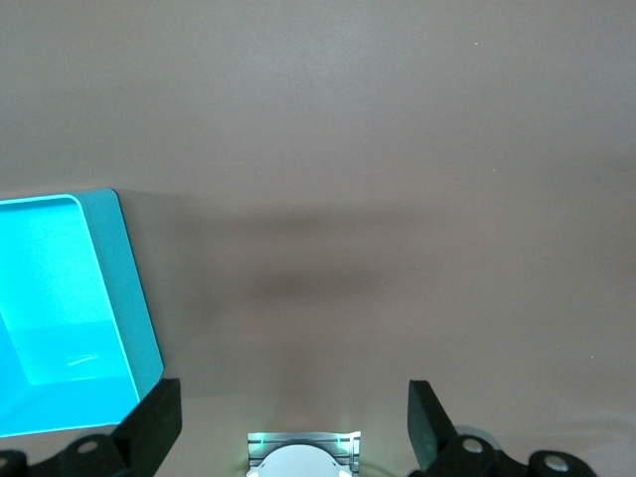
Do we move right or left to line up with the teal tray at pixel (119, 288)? left
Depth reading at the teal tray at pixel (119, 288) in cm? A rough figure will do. 51
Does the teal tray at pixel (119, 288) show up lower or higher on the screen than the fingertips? higher
